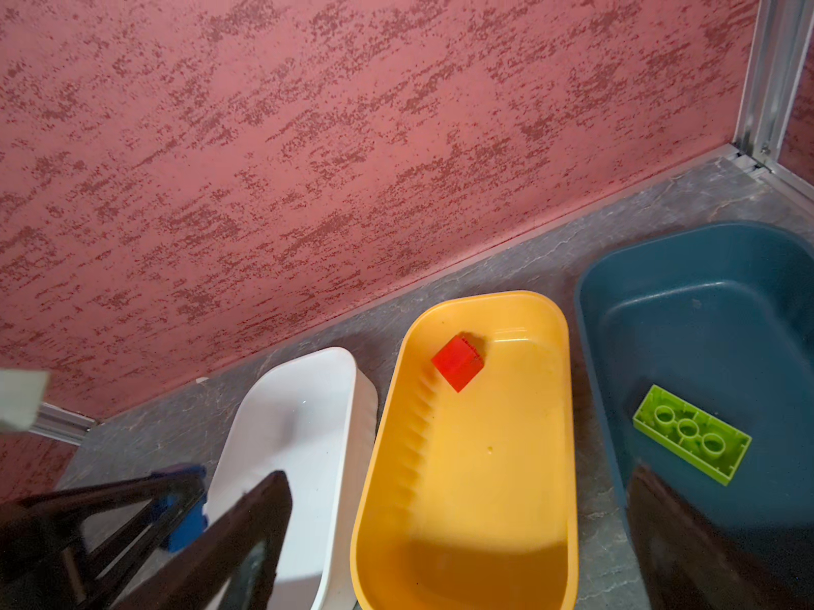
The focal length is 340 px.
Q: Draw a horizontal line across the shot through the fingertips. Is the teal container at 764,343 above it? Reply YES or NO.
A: YES.
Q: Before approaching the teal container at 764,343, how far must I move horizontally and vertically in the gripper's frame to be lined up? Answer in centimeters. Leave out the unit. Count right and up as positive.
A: 25.0, -6.7
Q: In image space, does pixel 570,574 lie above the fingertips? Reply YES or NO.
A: NO.
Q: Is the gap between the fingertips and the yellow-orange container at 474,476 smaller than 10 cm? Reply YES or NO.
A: NO.
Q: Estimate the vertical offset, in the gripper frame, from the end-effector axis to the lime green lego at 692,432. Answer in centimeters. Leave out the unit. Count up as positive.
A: -10.7
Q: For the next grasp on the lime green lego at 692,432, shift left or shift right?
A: right
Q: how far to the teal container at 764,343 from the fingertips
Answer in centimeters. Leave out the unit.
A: 30.6
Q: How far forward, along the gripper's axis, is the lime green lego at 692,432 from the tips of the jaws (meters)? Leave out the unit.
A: 0.117
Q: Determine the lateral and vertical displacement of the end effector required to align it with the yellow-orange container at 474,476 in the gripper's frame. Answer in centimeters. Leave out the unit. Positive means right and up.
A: 2.1, -18.6
